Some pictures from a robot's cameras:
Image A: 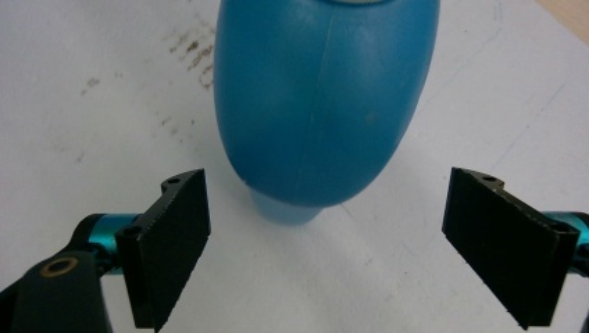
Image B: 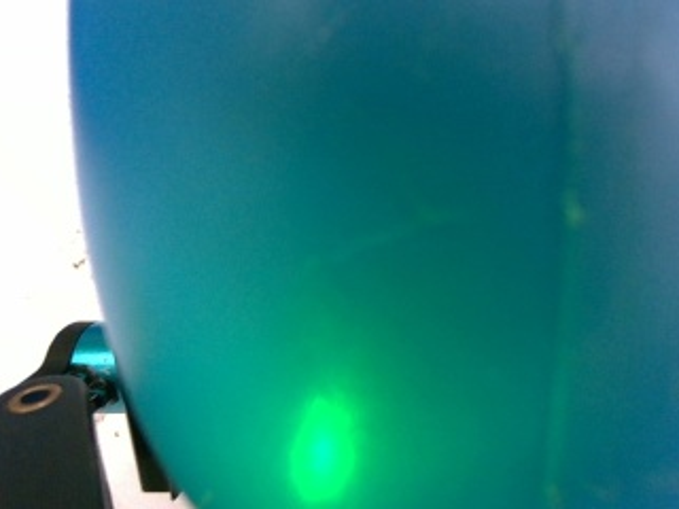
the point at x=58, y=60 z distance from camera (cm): 27
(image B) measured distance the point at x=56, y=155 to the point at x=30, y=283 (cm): 7
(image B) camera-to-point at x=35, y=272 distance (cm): 20
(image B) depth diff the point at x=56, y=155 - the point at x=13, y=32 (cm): -5
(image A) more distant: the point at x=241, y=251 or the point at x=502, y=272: point at x=241, y=251
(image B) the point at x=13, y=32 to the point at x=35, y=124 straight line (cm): 9
